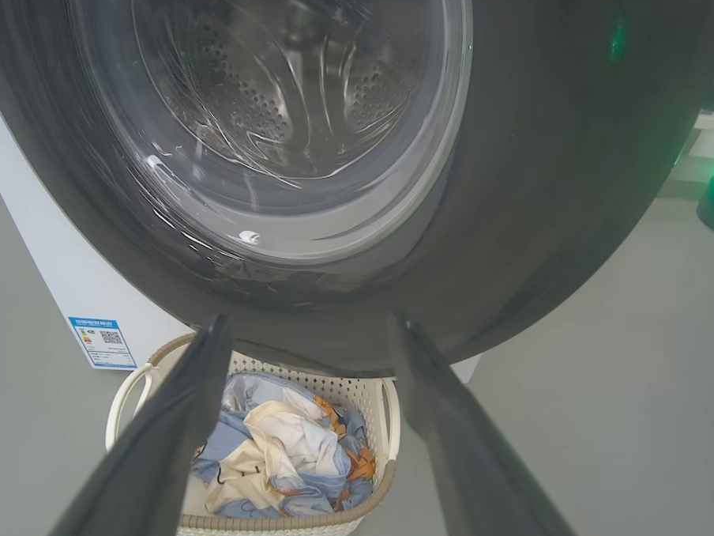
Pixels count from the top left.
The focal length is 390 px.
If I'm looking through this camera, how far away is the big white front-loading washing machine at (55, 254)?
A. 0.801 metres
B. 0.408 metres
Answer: B
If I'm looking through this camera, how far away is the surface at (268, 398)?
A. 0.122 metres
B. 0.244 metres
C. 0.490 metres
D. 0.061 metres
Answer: C
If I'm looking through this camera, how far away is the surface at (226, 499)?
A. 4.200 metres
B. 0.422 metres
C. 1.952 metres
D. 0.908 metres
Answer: B
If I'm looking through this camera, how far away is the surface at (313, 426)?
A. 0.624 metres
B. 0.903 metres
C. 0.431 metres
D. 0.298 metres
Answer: C
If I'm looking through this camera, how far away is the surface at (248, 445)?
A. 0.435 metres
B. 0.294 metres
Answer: A
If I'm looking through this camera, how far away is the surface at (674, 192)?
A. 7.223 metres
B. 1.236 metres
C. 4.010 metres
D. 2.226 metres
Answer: B
